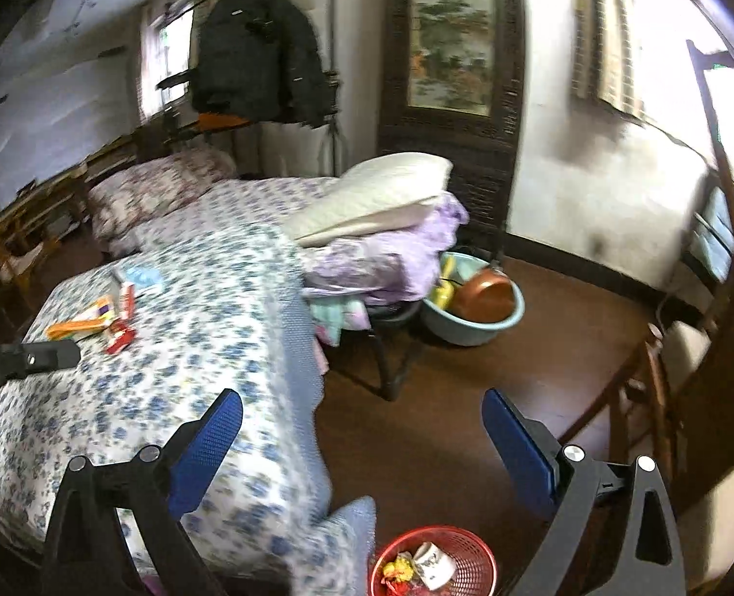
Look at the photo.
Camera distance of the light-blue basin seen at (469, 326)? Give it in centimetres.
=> ~81.7 centimetres
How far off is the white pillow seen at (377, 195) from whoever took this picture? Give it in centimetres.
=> ~57.4 centimetres
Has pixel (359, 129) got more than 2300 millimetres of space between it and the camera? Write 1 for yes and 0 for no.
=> 0
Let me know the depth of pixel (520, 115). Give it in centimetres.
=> ~85.5 centimetres
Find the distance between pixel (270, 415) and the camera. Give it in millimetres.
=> ~218 millimetres
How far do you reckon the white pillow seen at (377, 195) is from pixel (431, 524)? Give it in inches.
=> ~28.3 inches
